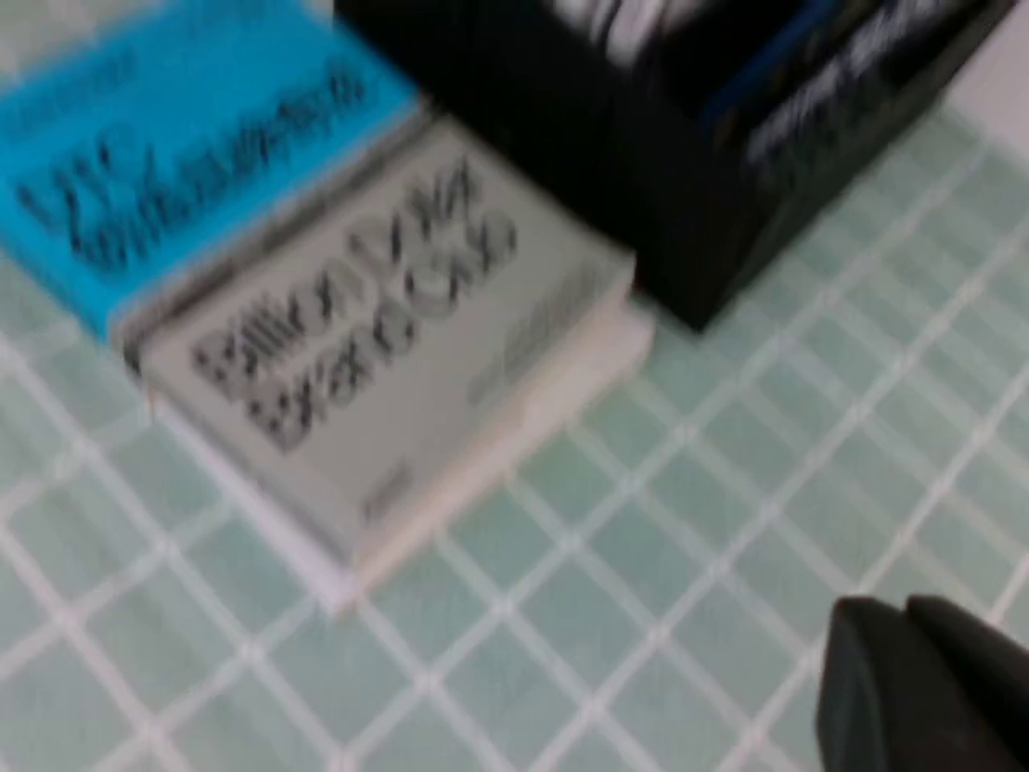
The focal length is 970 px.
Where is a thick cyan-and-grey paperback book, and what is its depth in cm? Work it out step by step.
Location: (394, 314)
Endpoints: (285, 219), (496, 425)
Span in the image = sqrt((496 - 285)**2 + (425 - 219)**2) = 295 px
Actual span ~ 11.1 cm
Distance = focal length * actual span / span in the image = 970 * 11.1 / 295 = 36.5 cm
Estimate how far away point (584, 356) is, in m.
0.388
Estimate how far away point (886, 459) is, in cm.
41.6
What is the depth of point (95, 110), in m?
0.368
